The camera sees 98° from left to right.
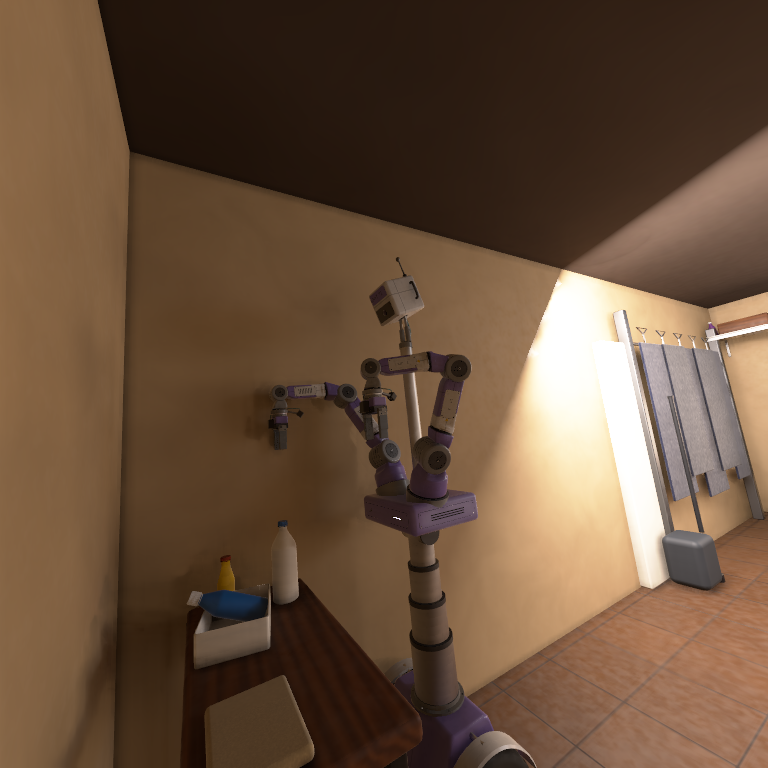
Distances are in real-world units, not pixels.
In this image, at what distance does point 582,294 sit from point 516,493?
1.933 meters

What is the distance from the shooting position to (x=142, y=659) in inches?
43.99

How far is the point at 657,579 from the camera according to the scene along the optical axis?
8.368 ft

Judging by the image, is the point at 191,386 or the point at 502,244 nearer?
the point at 191,386

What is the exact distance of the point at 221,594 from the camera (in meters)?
0.975

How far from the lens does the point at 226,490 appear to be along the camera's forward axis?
1.328m

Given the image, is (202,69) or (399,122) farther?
(399,122)

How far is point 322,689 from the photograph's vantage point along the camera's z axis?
72.0 centimetres

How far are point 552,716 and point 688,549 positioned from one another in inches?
70.47

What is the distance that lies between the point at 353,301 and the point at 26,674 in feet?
5.227

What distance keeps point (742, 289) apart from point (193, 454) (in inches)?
221.66

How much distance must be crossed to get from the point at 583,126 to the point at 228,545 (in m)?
2.318

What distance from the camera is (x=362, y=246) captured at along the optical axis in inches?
73.78

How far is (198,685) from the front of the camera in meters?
0.770

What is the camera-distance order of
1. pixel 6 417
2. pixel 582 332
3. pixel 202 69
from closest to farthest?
1. pixel 6 417
2. pixel 202 69
3. pixel 582 332

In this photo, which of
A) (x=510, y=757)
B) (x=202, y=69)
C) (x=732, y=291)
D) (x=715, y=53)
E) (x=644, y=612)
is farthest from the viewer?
(x=732, y=291)

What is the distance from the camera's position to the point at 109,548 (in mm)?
1014

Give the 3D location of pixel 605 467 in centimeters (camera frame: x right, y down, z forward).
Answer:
(174.5, 65.8, 262.7)

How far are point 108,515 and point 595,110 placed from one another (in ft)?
7.709

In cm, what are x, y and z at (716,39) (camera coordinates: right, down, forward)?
(117.4, -121.7, 117.8)

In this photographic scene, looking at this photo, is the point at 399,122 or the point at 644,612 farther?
the point at 644,612

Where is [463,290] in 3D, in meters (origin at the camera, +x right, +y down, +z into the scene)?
(0.527, -0.619, 2.209)

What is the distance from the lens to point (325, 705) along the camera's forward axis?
675 mm
